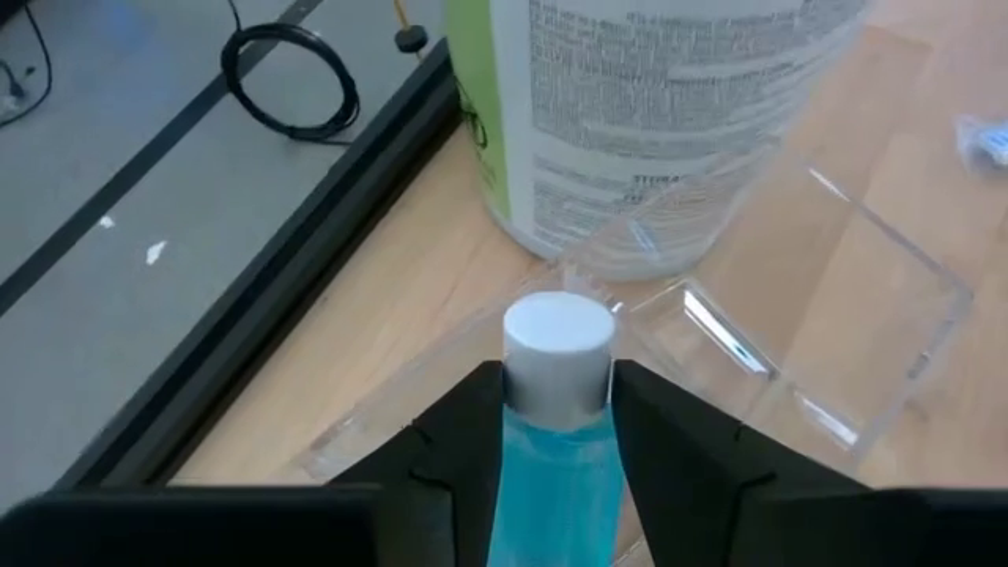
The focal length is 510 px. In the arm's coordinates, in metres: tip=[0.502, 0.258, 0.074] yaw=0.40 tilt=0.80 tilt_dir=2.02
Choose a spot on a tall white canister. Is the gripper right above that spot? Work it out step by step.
Tall white canister: at (662, 111)
Where the gripper would land: (555, 377)
Offset right in the image ≈ 0.024 m
Offset up in the image ≈ 0.049 m
Image right, in the arm's axes = (cos(yaw), sin(yaw)) = (cos(0.40), sin(0.40)) = (0.921, 0.389)
Image up, in the arm's axes = (-sin(yaw), cos(yaw)) = (-0.389, 0.921)
Move = offset right · image right + offset up · image up = 0.024 · (0.921, 0.389) + 0.049 · (-0.389, 0.921) = (0.003, 0.054) m
New position = tip + move = (0.502, 0.258) + (0.003, 0.054) = (0.505, 0.312) m
Distance to move = √(0.003² + 0.054²) = 0.054 m
Lined up (within 0.02 m)? 0.054 ≥ 0.02, so no
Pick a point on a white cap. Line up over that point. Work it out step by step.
White cap: at (555, 345)
Where the gripper would land: (555, 377)
Offset right in the image ≈ 0.000 m
Offset up in the image ≈ 0.002 m
Image right, in the arm's axes = (cos(yaw), sin(yaw)) = (cos(0.40), sin(0.40)) = (0.921, 0.389)
Image up, in the arm's axes = (-sin(yaw), cos(yaw)) = (-0.389, 0.921)
Move = offset right · image right + offset up · image up = 0.000 · (0.921, 0.389) + 0.002 · (-0.389, 0.921) = (-0.001, 0.002) m
New position = tip + move = (0.502, 0.258) + (-0.001, 0.002) = (0.501, 0.260) m
Distance to move = √((-0.001)² + 0.002²) = 0.002 m
Lined up already (within 0.02 m)? 0.002 < 0.02, so yes
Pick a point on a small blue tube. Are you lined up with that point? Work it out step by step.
Small blue tube: at (552, 449)
Where the gripper would land: (555, 377)
Offset right in the image ≈ -0.001 m
Offset up in the image ≈ -0.014 m
Image right, in the arm's axes = (cos(yaw), sin(yaw)) = (cos(0.40), sin(0.40)) = (0.921, 0.389)
Image up, in the arm's axes = (-sin(yaw), cos(yaw)) = (-0.389, 0.921)
Move = offset right · image right + offset up · image up = -0.001 · (0.921, 0.389) + (-0.014) · (-0.389, 0.921) = (0.005, -0.013) m
New position = tip + move = (0.502, 0.258) + (0.005, -0.013) = (0.507, 0.245) m
Distance to move = √(0.005² + (-0.013)²) = 0.014 m
Lined up (within 0.02 m)? 0.014 < 0.02, so yes
